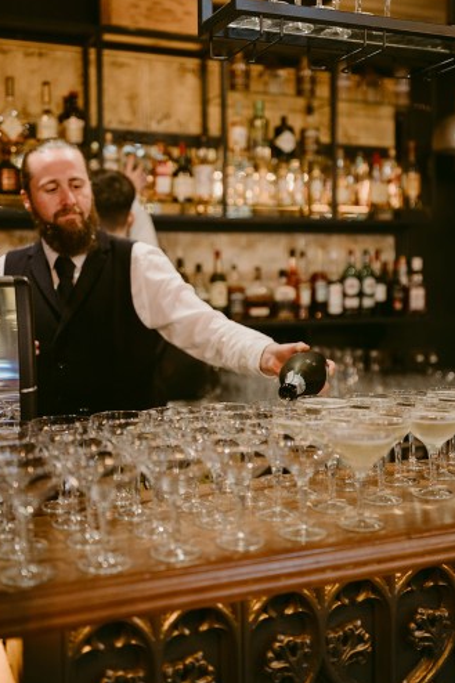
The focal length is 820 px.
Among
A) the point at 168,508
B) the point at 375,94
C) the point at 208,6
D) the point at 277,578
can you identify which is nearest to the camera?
the point at 277,578

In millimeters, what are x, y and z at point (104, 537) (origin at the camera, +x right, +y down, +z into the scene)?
(-224, 355, 1495)

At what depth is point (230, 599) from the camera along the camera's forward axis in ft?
4.59

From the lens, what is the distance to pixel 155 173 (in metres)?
4.35

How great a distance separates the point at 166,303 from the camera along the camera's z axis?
3.02m

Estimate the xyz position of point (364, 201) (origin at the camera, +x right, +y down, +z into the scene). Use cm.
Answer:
(82, -84, 483)

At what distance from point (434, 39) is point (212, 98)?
8.16 feet

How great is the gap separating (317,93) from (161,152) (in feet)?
3.57

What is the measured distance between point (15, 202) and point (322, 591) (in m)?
3.03

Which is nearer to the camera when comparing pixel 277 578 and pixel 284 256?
pixel 277 578

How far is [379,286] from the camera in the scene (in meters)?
4.88

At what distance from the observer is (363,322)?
4.78 metres

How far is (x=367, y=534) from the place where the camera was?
1547 mm

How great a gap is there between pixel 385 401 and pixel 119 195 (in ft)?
6.90

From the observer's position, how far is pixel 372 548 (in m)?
1.51

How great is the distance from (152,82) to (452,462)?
122 inches

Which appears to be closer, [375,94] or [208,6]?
[208,6]

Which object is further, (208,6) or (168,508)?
(208,6)

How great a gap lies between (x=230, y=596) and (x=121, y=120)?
3.50m

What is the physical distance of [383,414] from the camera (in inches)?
71.6

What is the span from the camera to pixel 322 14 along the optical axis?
203cm

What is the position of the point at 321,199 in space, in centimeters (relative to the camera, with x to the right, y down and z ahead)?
(54, -82, 468)

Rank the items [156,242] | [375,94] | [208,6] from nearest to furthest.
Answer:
[208,6], [156,242], [375,94]
